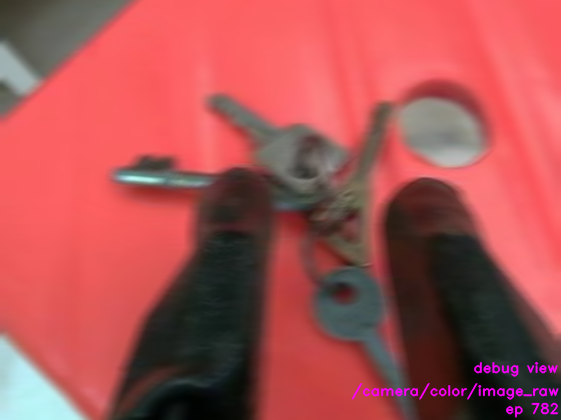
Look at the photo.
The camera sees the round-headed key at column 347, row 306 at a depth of 121 millimeters.
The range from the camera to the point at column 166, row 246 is 140 millimeters.
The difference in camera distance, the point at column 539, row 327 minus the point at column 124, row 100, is -103 millimeters.
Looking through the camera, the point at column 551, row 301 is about 121 millimeters away.
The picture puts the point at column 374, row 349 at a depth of 116 millimeters.
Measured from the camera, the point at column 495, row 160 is 137 millimeters away.
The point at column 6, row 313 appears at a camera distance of 140 millimeters.
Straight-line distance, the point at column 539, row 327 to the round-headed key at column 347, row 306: 64 millimeters.
